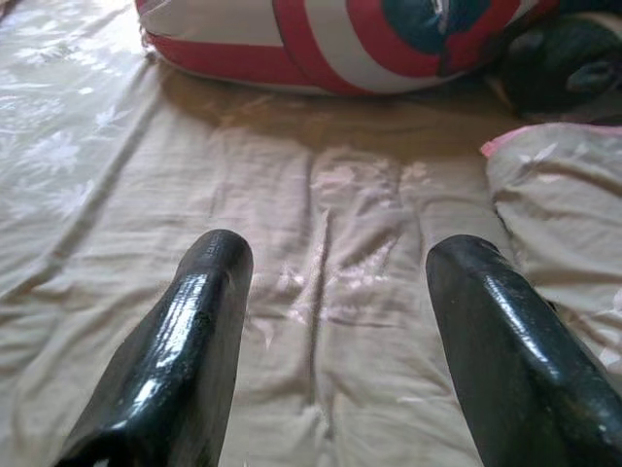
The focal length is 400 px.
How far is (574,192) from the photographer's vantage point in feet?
1.493

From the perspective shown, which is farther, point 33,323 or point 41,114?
point 41,114

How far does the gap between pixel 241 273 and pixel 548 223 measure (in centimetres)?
47.3

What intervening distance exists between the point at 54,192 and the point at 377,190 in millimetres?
439

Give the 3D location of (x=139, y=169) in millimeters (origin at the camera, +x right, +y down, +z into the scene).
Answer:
(-242, -91, 552)

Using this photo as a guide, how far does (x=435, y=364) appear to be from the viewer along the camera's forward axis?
1.319 feet

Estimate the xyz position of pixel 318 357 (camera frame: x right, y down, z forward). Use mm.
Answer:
(8, 127, 399)

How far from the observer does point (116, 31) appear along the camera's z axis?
30.87 inches

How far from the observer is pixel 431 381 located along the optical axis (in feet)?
1.278

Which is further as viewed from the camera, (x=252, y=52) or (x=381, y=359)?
(x=252, y=52)

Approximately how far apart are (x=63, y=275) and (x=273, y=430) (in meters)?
0.289

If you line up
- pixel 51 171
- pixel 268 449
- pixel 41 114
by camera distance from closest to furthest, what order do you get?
pixel 268 449, pixel 51 171, pixel 41 114

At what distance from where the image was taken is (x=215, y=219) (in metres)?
0.506

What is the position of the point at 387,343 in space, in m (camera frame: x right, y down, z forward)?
(0.082, 0.117, 0.415)

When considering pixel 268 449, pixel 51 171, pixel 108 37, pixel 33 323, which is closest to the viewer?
pixel 268 449

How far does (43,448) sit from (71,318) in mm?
121

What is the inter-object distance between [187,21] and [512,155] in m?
0.522

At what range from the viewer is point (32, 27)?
0.762 meters

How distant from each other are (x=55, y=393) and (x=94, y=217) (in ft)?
0.712

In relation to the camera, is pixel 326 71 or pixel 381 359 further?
pixel 326 71

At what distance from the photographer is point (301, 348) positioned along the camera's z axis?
40.3cm

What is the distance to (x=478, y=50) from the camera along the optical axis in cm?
62.8

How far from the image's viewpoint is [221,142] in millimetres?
606
